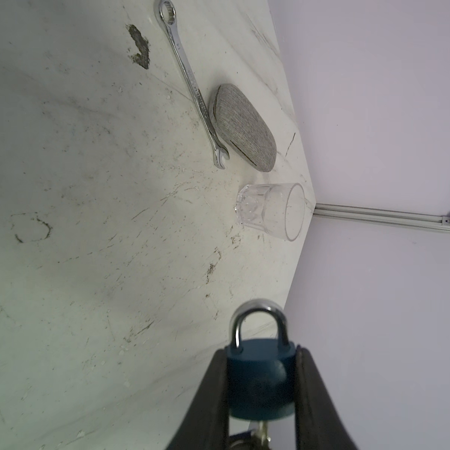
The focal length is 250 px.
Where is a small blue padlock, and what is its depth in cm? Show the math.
Position in the image: (260, 360)
Edges: (227, 360), (294, 360)
Size in the image = 294 - 227 = 67 px
True size ≈ 2.3 cm
Depth = focal length · true size / size in the image = 250 · 2.3 / 67 = 8.6 cm
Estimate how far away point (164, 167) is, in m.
0.271
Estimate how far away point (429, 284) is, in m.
0.633
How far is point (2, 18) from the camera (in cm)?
15.3
